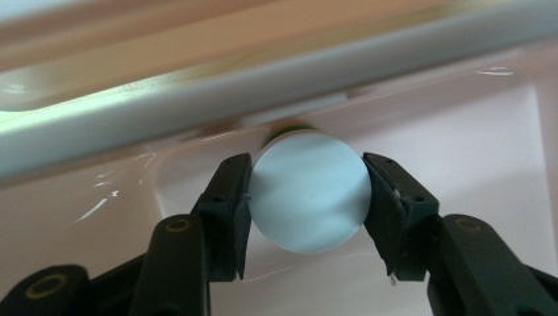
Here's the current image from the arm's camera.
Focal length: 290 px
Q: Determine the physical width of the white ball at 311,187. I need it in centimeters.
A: 3.8 centimeters
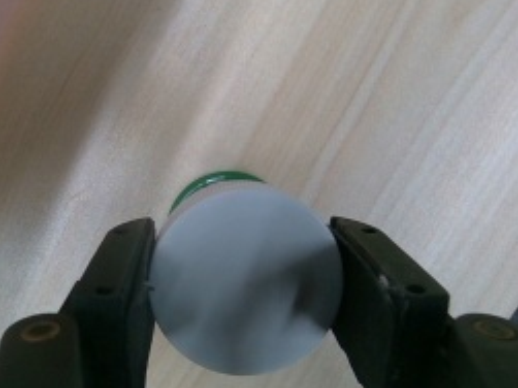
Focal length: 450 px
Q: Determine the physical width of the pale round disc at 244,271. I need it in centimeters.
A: 3.7 centimeters
